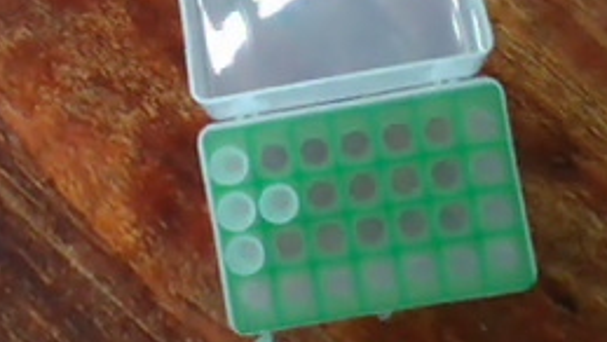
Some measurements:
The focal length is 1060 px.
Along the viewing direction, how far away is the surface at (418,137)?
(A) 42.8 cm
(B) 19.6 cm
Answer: A
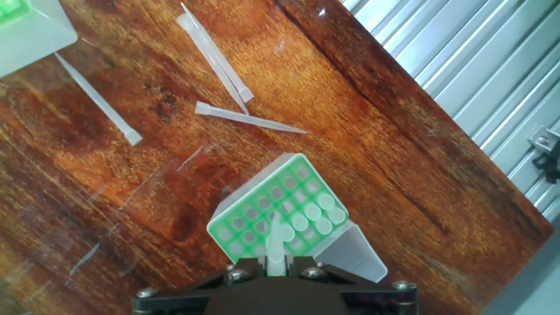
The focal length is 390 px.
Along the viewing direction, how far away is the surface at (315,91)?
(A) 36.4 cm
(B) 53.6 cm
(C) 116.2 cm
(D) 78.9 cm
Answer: B
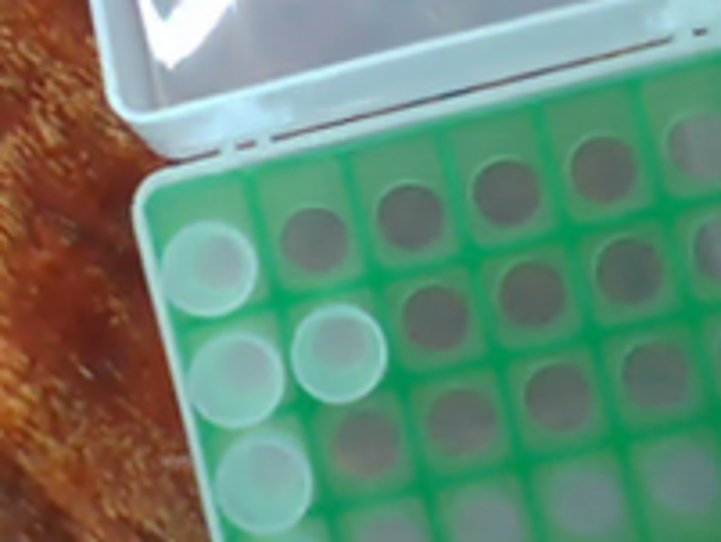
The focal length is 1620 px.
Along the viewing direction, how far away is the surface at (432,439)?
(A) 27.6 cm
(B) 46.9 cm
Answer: A
